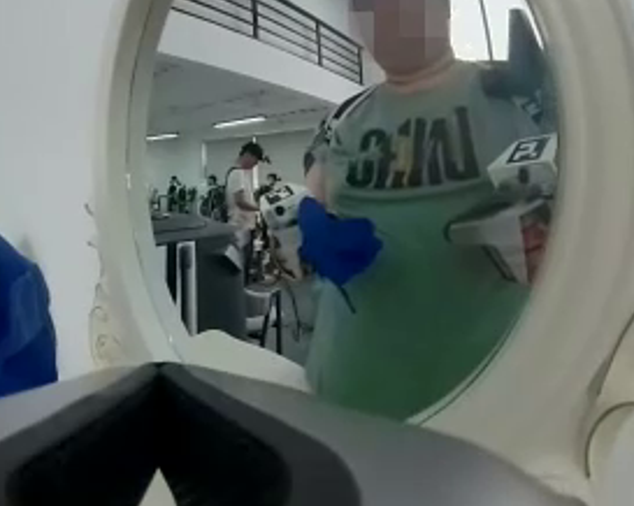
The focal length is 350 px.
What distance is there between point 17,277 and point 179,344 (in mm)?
296

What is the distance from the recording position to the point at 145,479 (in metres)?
0.095

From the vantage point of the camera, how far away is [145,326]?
1.379 ft

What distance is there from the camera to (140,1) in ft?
1.062

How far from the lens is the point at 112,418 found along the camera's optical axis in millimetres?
73

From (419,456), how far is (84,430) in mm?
69

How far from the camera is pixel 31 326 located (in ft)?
0.499

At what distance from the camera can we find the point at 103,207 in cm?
41.1

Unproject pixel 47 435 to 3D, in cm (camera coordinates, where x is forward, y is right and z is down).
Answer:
(5.4, -4.9, 4.0)

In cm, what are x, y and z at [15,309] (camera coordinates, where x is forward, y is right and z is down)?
(14.5, -16.0, 4.0)

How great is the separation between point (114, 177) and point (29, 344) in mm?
324

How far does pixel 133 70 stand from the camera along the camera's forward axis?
376 mm

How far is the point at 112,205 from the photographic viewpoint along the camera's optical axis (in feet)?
1.353

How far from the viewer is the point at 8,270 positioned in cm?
15.0

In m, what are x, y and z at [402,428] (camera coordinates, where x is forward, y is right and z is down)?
(0.082, 0.021, 0.039)

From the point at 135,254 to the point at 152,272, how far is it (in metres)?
0.035
